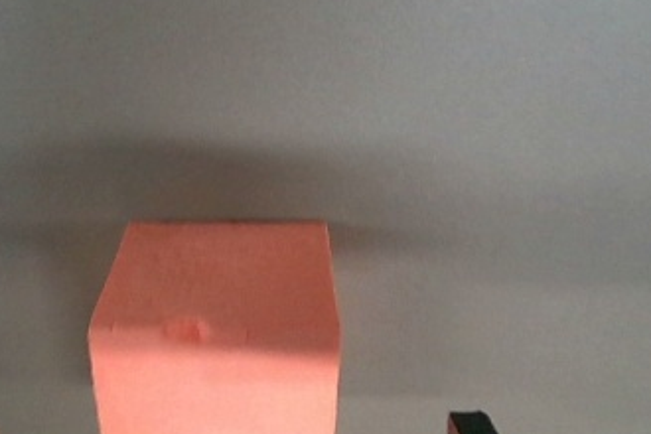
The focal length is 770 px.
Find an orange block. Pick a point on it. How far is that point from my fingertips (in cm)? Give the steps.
Where the fingertips would meet: pixel (224, 429), depth ~ 16.4 cm
Orange block: pixel (216, 324), depth ~ 19.7 cm
Forward = object depth - fingertip depth = 19.7 - 16.4 = 3.3 cm
Right of the fingertips ~ -0.4 cm
Down from the fingertips ~ -1.5 cm
Total distance = sqrt(forward**2 + right**2 + down**2) = sqrt(3.3**2 + (-0.4)**2 + (-1.5)**2) = 3.6 cm
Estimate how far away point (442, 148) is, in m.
0.234
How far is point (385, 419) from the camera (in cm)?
27.5
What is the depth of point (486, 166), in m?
0.236
